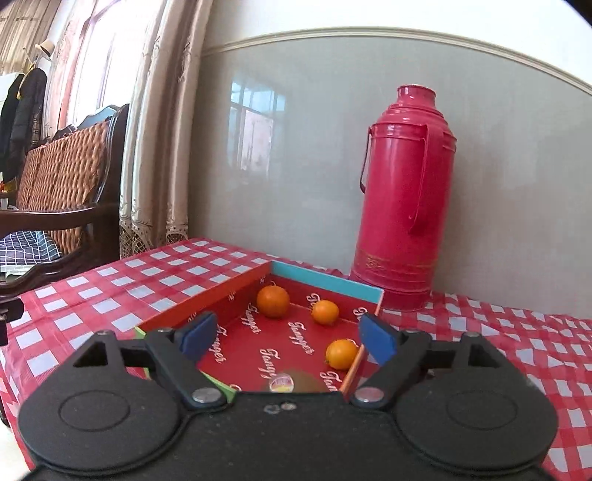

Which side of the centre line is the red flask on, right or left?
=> right
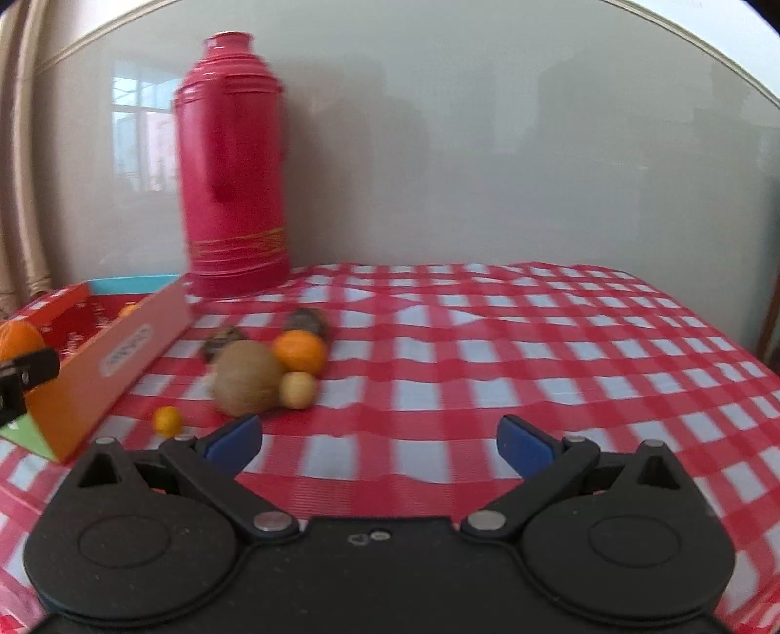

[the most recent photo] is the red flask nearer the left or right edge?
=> left
